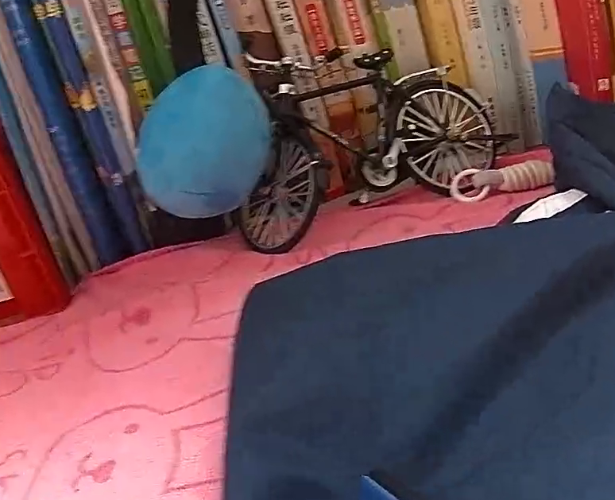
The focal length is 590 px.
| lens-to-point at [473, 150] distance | 326 mm |
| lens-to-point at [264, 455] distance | 152 mm |
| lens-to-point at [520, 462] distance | 136 mm |
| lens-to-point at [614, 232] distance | 199 mm |
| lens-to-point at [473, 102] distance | 330 mm |
